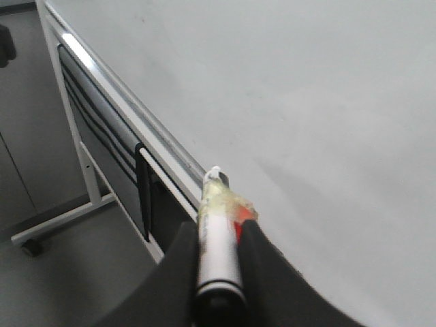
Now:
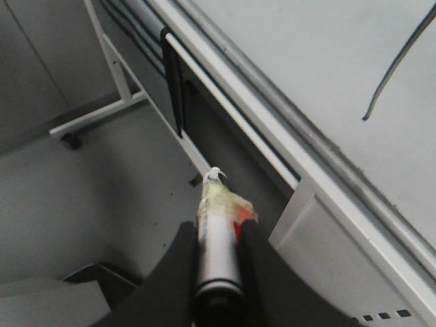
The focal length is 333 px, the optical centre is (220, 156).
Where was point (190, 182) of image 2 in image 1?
hidden
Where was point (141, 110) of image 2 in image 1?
[109, 212]
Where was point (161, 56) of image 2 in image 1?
[134, 166]
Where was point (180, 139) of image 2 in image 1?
[146, 242]
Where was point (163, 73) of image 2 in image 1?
[135, 181]
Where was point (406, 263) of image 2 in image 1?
out of view
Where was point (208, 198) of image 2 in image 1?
moved
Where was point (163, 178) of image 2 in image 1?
[128, 284]
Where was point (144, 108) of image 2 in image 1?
[112, 210]
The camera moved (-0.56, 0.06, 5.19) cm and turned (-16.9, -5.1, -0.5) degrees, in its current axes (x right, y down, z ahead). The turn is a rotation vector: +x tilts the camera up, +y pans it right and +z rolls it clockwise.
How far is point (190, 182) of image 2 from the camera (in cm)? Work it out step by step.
Match in image 1: hidden, so can't triangulate
Estimated depth ≈ 117.7 cm
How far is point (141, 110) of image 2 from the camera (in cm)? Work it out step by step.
Match in image 1: (109, 212)
Lens distortion: small
With the camera's turn undone = (109, 212) rotated by (16.9, 5.1, 0.5) degrees = (142, 112)
Disparity in y = 112 − 110 = 2 px, too small to triangulate
Estimated depth ≈ 133.6 cm
